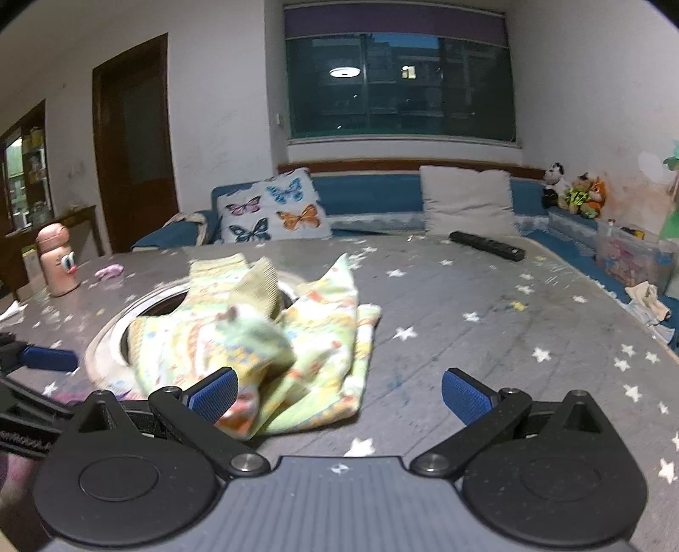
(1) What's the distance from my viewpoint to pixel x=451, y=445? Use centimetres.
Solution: Approximately 6 centimetres.
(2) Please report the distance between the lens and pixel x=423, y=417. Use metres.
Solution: Maybe 0.22 metres.
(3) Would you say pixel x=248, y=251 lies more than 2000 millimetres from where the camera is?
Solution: No.
